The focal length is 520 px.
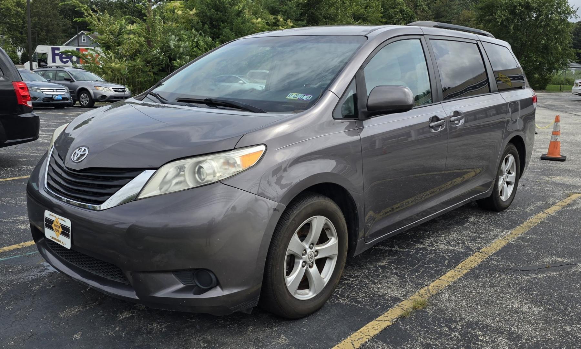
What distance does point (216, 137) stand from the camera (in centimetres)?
265

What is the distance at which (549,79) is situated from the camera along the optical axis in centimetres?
4597

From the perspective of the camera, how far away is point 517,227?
493 cm

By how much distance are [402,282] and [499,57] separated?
2.85 meters

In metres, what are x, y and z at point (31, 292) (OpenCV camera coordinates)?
(-1.60, 0.73, 3.20)

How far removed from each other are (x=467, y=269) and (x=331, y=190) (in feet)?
4.59

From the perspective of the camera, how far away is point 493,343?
2781 millimetres

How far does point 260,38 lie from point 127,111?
130 centimetres

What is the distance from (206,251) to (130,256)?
376mm

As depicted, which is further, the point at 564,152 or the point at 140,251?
the point at 564,152

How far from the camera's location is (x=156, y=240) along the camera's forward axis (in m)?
2.44

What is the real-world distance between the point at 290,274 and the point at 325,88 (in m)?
1.14

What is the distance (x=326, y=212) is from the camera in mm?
2953

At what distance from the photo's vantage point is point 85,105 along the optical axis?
19062 millimetres

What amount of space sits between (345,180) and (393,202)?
0.63 meters

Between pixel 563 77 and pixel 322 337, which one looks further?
pixel 563 77

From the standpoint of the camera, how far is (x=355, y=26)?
3.94 meters

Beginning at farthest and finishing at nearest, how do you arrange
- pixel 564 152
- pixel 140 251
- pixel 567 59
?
pixel 567 59 → pixel 564 152 → pixel 140 251

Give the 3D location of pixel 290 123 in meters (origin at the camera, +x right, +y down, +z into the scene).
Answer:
(0.00, -0.28, 2.84)

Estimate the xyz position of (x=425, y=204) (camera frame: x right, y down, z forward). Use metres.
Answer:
(1.03, 0.23, 3.95)

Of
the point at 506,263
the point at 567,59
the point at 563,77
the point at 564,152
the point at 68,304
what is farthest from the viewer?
the point at 563,77

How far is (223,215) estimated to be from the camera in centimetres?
244

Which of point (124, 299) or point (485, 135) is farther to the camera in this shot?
point (485, 135)
